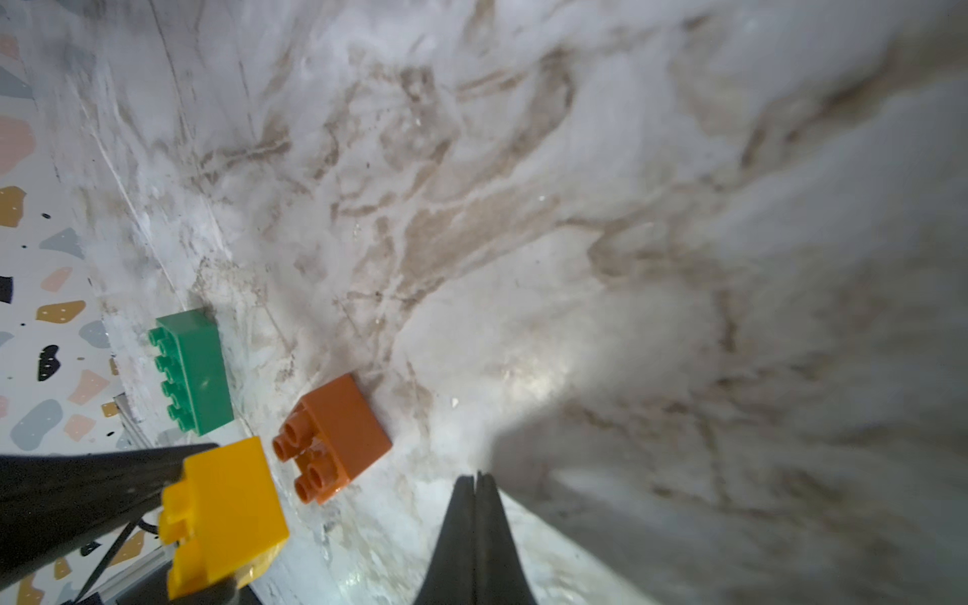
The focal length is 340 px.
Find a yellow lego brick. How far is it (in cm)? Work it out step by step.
Location: (223, 520)
Opposite edges: (196, 454), (232, 575)
Apparent span = √((232 − 196)² + (575 − 454)²) = 126 px
Physical span ≈ 3.3 cm
Distance = focal length × physical span / apparent span = 340 × 3.3 / 126 = 8.9 cm
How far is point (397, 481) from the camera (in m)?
0.130
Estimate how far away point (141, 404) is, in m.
0.390
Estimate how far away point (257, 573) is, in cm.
10.2
